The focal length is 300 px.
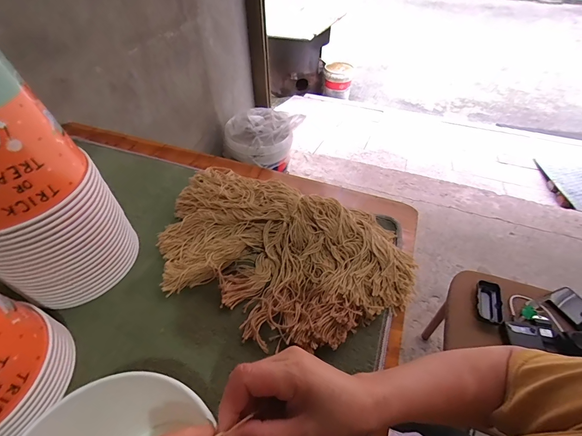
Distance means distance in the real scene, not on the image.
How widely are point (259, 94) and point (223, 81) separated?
29.9 cm

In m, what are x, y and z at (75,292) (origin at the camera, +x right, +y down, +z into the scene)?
(-0.294, 0.101, 0.410)

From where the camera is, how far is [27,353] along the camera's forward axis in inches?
12.21

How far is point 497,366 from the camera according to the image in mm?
309

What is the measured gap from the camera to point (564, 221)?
1435 mm

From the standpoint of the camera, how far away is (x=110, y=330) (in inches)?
15.99

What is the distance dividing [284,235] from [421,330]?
35.89 inches

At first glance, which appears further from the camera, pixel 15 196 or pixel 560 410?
pixel 15 196

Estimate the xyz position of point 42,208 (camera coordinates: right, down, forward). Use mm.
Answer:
(-268, -10, 324)

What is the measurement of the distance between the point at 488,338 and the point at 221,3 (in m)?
1.459

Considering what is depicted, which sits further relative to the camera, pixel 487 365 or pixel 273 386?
pixel 487 365

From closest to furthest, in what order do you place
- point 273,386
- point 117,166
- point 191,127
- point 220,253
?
point 273,386, point 220,253, point 117,166, point 191,127

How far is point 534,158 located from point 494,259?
4.345 feet

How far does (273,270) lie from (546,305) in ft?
2.302

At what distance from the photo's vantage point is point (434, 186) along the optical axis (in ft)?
5.297

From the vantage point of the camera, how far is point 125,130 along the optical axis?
3.063 feet

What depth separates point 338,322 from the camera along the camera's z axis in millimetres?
383

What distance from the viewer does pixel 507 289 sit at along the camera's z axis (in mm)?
769

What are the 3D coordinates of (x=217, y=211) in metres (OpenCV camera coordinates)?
(-0.115, -0.010, 0.471)

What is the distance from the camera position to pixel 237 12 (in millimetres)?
1303

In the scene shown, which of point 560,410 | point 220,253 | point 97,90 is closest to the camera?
point 560,410

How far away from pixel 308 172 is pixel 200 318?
1.373m

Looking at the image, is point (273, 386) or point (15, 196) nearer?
point (273, 386)
